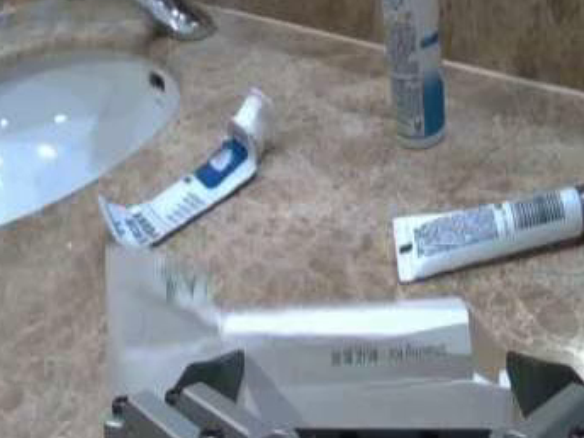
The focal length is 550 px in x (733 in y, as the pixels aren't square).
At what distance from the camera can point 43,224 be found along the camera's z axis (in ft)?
1.46

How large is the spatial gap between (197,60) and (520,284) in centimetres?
45.8

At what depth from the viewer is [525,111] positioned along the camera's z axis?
0.40 meters

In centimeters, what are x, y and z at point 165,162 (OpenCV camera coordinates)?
(-10.4, -3.6, 47.4)

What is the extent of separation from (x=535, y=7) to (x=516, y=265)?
197 mm

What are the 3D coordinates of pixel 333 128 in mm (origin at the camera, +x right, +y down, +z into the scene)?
(35, -56, 453)

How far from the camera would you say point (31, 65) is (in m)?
0.80

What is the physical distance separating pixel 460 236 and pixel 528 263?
0.125 feet

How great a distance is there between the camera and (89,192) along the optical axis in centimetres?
46.4

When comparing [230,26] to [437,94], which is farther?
[230,26]

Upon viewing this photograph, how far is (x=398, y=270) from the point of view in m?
0.31

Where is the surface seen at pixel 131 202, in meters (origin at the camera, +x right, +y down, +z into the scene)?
(-0.121, -0.010, 0.436)

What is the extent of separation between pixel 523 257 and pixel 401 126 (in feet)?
0.43

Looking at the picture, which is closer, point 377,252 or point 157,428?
point 157,428

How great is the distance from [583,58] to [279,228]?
24.7 cm

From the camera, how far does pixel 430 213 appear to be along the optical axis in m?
0.34

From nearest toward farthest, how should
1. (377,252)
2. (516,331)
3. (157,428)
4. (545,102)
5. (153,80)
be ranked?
(157,428), (516,331), (377,252), (545,102), (153,80)

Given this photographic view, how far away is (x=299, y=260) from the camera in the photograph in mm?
341

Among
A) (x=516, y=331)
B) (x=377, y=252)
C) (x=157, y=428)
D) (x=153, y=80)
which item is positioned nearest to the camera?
(x=157, y=428)

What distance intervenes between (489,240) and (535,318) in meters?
0.04

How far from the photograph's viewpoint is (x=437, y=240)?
0.30 m

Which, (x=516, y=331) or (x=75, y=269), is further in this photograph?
(x=75, y=269)

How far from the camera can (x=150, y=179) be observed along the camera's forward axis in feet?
1.51
